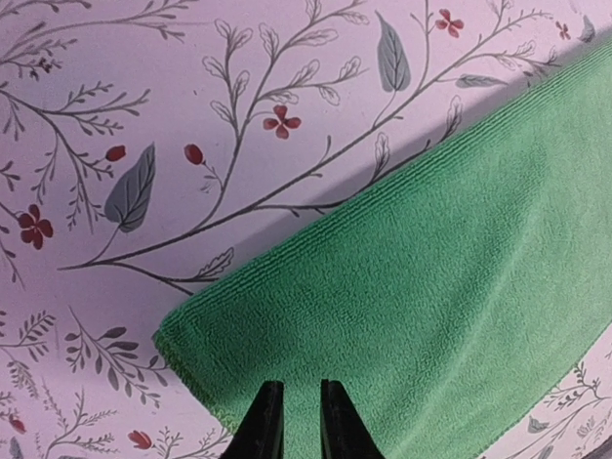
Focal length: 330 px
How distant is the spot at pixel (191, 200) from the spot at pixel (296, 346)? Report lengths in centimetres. 6.3 centimetres
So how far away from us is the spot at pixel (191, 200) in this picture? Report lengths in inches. 4.4 inches
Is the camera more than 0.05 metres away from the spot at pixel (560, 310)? Yes
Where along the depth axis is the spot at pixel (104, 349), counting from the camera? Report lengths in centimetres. 11.3 centimetres
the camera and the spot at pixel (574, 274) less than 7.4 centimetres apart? No
